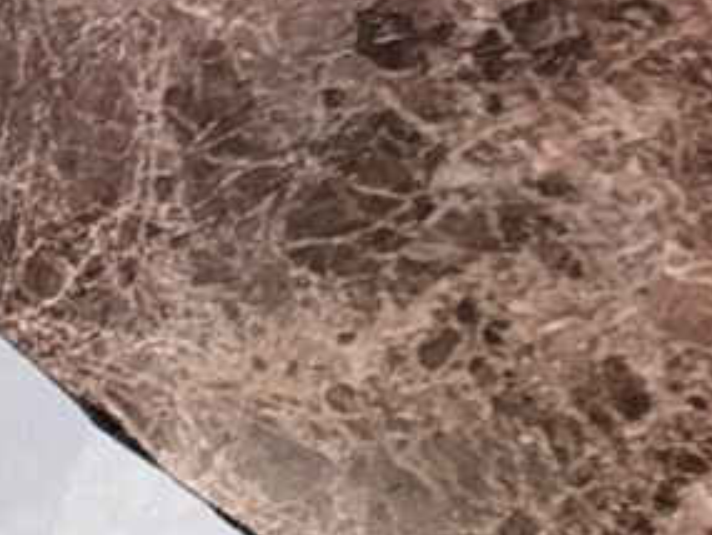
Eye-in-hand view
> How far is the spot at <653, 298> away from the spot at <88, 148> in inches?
3.2in
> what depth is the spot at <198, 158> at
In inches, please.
4.6in
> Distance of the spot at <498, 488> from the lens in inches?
3.9in
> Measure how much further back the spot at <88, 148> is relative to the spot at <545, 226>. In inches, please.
1.0in
